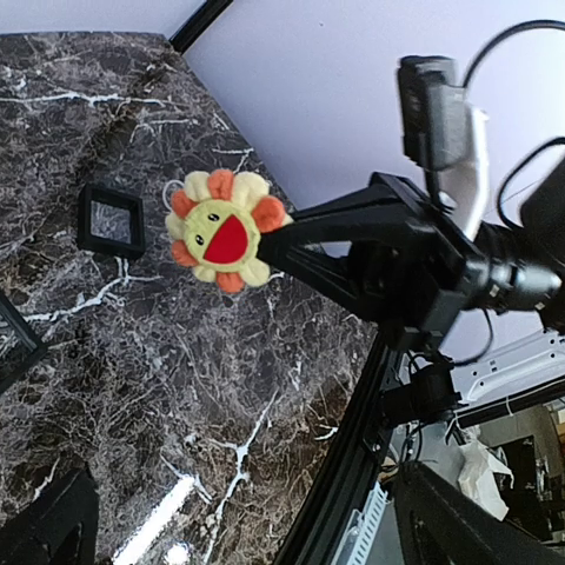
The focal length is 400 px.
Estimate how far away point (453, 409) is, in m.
0.505
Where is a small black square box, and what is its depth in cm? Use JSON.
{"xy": [95, 193], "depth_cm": 39.9}
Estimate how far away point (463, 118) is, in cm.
16.1
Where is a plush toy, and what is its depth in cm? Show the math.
Location: (218, 220)
Endpoints: (203, 281), (246, 172)
Size in the image = sqrt((246 - 203)**2 + (281 - 172)**2) = 117 px
Real size ~ 6.3 cm
Distance = focal length * real size / size in the image = 400 * 6.3 / 117 = 21.5 cm
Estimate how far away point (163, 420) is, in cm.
35.7
